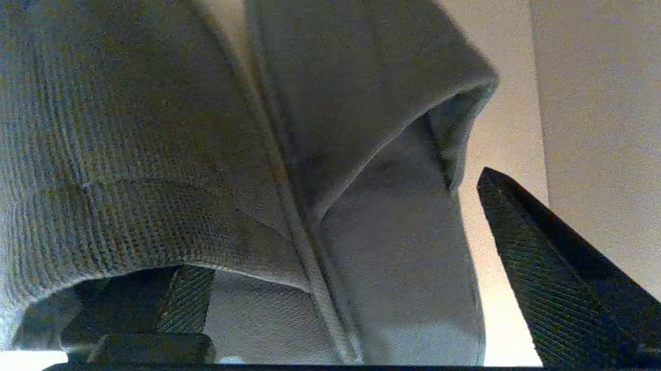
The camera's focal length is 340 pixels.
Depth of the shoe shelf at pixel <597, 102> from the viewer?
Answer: About 8.5 in.
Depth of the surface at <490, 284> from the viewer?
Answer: About 8.3 in.
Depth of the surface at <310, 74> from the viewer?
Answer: About 6.4 in.
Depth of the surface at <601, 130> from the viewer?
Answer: About 8.4 in.
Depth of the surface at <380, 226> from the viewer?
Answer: About 6.8 in.
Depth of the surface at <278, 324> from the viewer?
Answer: About 6.3 in.
